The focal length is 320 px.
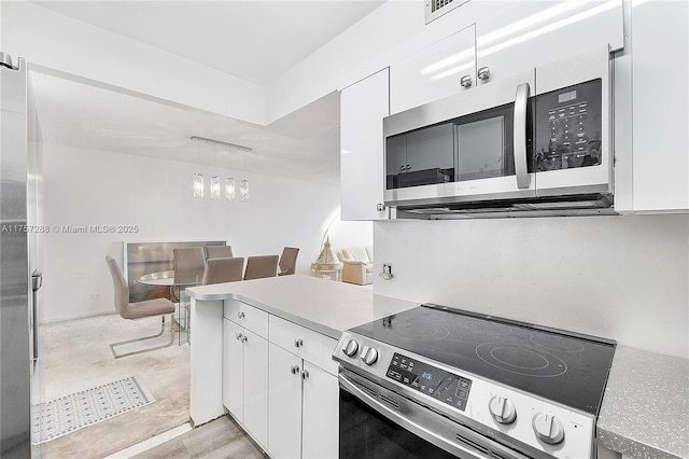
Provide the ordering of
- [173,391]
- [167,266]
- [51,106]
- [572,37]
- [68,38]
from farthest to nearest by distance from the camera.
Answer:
[167,266]
[51,106]
[173,391]
[68,38]
[572,37]

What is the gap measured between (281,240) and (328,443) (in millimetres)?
5946

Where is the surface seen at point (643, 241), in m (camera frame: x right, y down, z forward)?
(1.06, 0.04, 1.13)

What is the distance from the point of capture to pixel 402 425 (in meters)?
0.99

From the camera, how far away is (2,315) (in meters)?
1.07

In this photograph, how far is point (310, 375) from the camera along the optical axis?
1.46 metres

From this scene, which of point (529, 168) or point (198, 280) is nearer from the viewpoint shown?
point (529, 168)

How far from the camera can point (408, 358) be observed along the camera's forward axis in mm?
1024

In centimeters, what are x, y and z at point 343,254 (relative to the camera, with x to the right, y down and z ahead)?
(-1, 64, 802)

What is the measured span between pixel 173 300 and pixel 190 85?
3.75m

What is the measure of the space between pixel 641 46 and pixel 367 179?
108 centimetres

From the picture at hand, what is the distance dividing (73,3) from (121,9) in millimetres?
232

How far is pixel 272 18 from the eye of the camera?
1.89 m

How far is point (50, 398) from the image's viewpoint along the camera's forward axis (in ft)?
8.04

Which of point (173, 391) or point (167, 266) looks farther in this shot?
point (167, 266)

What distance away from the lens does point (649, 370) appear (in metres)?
0.96

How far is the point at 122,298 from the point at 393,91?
11.3 feet

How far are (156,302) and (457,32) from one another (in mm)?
3951

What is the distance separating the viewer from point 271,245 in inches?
273

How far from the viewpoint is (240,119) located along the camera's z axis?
2.60 metres

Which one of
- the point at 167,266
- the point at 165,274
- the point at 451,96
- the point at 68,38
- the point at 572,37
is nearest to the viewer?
the point at 572,37

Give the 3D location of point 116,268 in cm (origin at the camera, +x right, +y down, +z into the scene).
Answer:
(-243, 42, 339)

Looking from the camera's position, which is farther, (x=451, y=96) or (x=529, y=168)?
(x=451, y=96)
